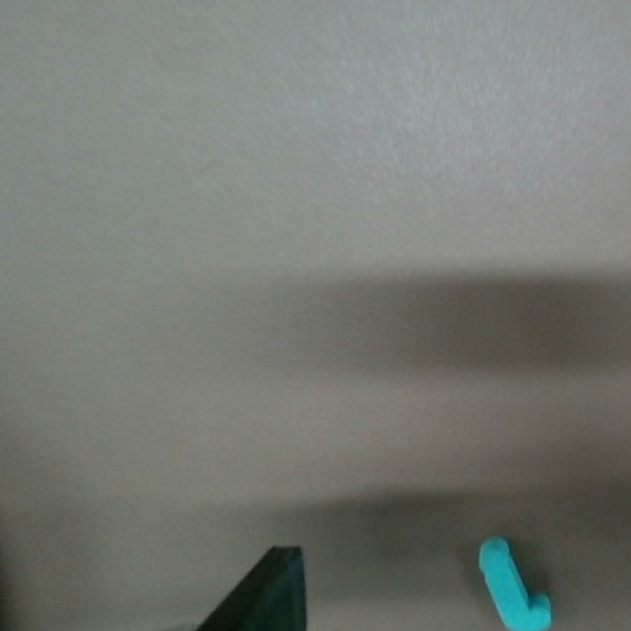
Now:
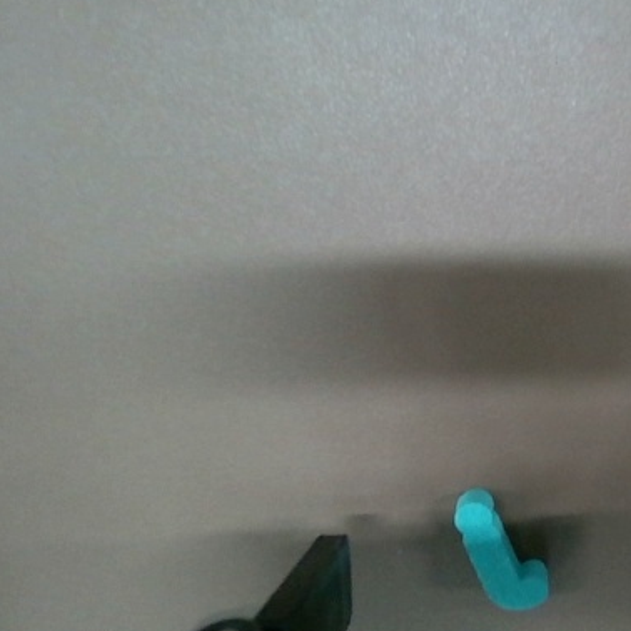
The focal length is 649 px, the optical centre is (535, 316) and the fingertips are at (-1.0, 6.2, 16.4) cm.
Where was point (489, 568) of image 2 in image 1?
[505, 600]
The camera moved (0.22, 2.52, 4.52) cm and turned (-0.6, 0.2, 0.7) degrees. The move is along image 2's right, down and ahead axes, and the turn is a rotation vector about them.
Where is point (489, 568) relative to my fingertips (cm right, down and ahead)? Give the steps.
Match in image 1: (505, 600)
Lens distortion: small
Without the rotation = (505, 600) rotated by (0.6, -0.2, -0.7) degrees = (506, 592)
Shift in y = 592 - 568 = 24 px
Pixels from centre = 592 - 316 = 276 px
Depth = (focal length · move down - pixels from centre · move ahead) / shift = (649 · 2.52 - 276 · 4.52) / 24 = (1635.48 - 1247.52) / 24 = 387.96 / 24 = 16.2 cm
Right of the camera = (x - centre x) · depth / focal length = (489 - 535) · 16.2 / 649 = -1.1 cm
Down from the camera = (y - centre y) · depth / focal length = (568 - 316) · 16.2 / 649 = 6.3 cm
From the fingertips = (right, down, depth) - fingertips = (-1.1, 6.3, 16.2) - (-1.0, 6.2, 16.4) = (-0.1, 0.1, -0.2) cm
If I closed now, would that point be between the fingertips? yes
